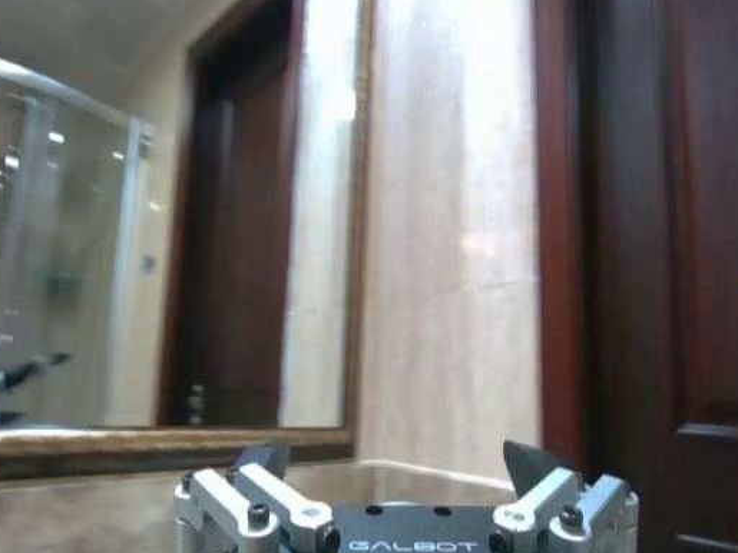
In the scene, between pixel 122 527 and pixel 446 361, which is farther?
pixel 446 361

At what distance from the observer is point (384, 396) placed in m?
1.021

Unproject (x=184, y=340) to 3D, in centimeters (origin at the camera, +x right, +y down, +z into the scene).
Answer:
(-69.8, 18.3, 176.2)

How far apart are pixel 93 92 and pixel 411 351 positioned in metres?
1.513

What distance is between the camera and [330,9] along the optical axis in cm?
136.4

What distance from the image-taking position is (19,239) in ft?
6.280

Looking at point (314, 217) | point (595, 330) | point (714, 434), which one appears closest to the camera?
point (714, 434)

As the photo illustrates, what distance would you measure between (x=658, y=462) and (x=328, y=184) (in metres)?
0.868

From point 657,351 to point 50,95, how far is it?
6.289ft

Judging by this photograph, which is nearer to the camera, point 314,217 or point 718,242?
point 718,242

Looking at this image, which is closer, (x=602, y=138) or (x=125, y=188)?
(x=602, y=138)

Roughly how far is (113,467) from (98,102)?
1547 millimetres

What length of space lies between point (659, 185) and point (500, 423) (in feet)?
1.409

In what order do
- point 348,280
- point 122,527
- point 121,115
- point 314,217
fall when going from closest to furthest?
point 122,527 < point 348,280 < point 314,217 < point 121,115

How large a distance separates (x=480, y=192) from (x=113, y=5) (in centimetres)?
186.9

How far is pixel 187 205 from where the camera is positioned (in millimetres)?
1919

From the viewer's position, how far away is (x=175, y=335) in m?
1.787

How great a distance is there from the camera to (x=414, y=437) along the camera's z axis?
95.2 cm

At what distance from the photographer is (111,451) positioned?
608 millimetres

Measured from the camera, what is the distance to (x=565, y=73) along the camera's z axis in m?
0.851

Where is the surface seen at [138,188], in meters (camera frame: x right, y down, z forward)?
(-1.041, -0.296, 2.124)

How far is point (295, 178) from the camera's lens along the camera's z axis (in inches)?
52.61

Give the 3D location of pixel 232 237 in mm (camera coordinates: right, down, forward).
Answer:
(-494, -105, 1707)
